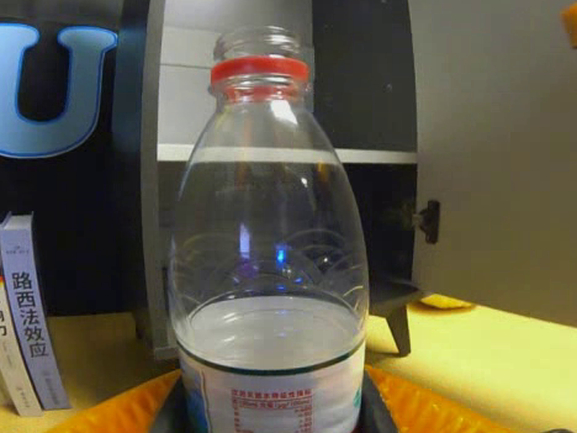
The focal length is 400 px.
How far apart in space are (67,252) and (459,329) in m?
0.72

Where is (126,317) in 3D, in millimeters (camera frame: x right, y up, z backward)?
(-300, -221, -675)

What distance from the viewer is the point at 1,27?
1.694ft

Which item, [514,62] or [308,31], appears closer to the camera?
[514,62]

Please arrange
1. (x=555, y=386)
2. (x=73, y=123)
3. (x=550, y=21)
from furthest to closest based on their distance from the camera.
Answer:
1. (x=73, y=123)
2. (x=555, y=386)
3. (x=550, y=21)

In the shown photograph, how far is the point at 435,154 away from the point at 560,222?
19.0 cm

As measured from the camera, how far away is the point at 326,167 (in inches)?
4.54

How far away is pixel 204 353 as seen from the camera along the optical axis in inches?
4.15

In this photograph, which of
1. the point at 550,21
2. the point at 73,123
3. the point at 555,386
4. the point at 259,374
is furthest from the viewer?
the point at 73,123

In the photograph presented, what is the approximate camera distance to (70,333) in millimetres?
579

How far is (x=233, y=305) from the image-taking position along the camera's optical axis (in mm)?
105

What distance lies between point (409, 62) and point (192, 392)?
530mm

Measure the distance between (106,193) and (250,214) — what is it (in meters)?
0.67

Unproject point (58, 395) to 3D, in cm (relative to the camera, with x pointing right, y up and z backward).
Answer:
(-26.2, -24.5, -36.0)

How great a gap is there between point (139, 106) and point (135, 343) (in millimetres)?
453

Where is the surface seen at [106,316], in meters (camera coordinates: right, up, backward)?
(-0.341, -0.222, -0.673)

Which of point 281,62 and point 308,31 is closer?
point 281,62

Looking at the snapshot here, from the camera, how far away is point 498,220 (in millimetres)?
394

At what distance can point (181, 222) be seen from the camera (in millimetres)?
115

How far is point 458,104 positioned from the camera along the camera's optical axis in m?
0.43

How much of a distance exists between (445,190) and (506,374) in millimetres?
310

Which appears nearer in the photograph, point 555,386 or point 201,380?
point 201,380

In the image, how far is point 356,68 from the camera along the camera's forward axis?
593mm
